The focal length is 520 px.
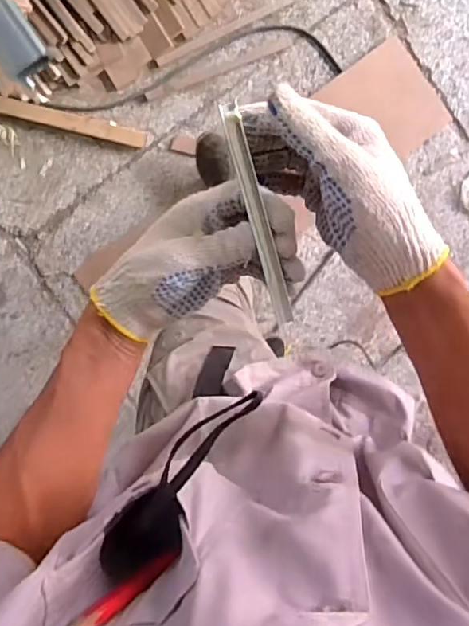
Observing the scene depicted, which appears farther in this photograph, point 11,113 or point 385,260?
point 11,113

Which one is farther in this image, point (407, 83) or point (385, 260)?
point (407, 83)

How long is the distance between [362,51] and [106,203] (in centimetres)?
84.0

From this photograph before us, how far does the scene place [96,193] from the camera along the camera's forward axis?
141.2 centimetres

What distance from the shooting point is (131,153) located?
54.44 inches

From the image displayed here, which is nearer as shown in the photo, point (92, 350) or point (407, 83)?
point (92, 350)

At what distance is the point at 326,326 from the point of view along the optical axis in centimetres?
153.2

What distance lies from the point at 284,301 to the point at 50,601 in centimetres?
21.2

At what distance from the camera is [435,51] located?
135.8 cm

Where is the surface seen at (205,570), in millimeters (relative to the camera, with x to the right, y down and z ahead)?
(-14, 117, 269)

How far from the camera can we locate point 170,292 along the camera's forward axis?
14.55 inches

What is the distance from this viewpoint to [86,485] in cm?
41.7

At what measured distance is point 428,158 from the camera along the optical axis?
142.8 cm

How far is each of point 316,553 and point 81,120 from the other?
1.33 metres

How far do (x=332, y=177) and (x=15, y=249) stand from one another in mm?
1334

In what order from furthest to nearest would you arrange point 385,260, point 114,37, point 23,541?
point 114,37, point 23,541, point 385,260

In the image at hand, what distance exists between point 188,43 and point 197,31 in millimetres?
40

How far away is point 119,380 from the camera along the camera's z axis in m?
0.41

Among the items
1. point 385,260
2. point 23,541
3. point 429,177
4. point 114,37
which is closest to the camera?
point 385,260

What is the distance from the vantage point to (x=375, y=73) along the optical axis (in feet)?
4.36

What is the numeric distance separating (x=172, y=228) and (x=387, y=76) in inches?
48.02

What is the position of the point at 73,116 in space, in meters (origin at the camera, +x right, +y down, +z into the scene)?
(-0.439, -0.547, 1.339)

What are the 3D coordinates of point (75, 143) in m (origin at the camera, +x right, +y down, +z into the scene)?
(-0.438, -0.478, 1.363)
